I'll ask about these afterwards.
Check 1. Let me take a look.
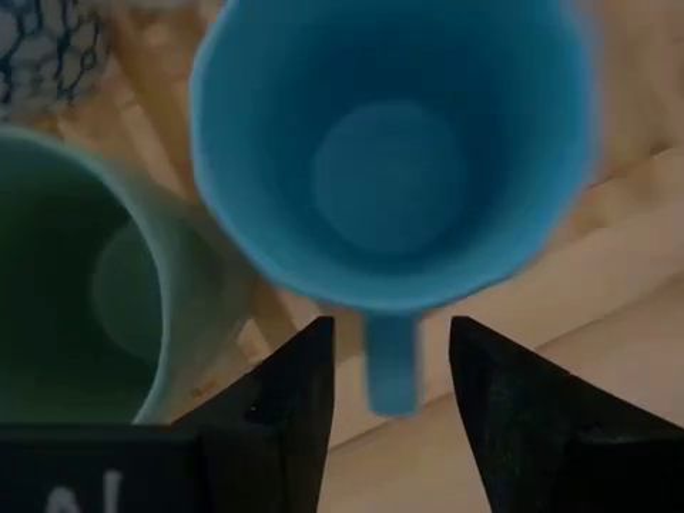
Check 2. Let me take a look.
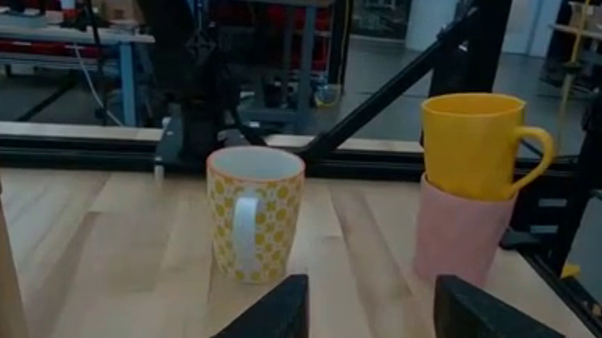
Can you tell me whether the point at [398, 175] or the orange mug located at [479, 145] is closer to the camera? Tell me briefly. I'd say the orange mug located at [479, 145].
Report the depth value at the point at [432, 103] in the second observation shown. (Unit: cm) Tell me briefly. That's 46.7 cm.
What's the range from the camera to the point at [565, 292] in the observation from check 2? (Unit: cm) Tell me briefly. Looks like 47.7 cm.
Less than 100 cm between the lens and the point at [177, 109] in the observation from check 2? Yes.
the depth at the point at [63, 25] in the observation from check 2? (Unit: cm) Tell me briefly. The camera is 290.6 cm from the point at [63, 25] in the observation from check 2.
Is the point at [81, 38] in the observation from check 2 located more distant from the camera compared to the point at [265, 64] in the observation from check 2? No.
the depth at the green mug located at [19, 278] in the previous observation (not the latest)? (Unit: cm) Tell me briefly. Roughly 16.1 cm from the viewpoint.
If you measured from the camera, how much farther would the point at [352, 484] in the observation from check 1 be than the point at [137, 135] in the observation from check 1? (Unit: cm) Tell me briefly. The point at [352, 484] in the observation from check 1 is farther by 16.7 cm.
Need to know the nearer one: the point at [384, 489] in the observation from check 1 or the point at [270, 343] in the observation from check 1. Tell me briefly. That's the point at [270, 343] in the observation from check 1.
